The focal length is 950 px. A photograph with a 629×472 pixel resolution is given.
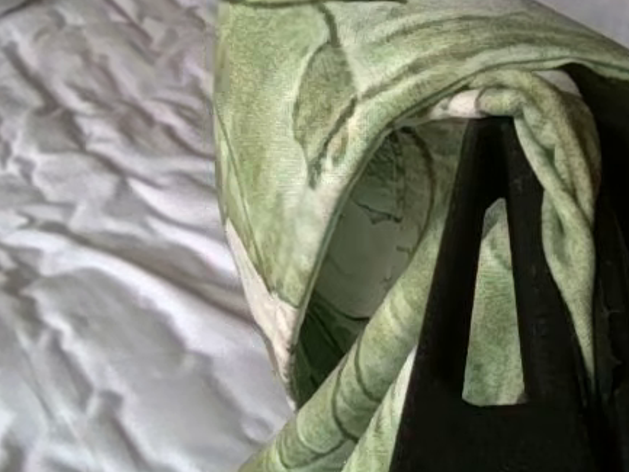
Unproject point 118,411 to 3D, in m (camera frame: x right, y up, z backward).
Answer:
(-0.118, -0.107, -0.610)

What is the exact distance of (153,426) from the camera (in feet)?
1.980

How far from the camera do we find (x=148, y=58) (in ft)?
3.059

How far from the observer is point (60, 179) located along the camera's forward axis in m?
0.779

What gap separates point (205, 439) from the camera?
1.959 feet

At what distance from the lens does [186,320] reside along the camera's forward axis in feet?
2.202

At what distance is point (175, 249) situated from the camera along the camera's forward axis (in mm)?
725

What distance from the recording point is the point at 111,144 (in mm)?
821

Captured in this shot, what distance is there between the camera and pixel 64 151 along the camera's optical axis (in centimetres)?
80.5

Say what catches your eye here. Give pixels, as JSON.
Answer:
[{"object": "green leaf-print shirt", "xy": [347, 47]}]

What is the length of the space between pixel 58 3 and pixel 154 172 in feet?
0.996

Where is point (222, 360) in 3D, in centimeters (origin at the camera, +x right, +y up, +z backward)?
(-5.9, -8.2, -64.6)
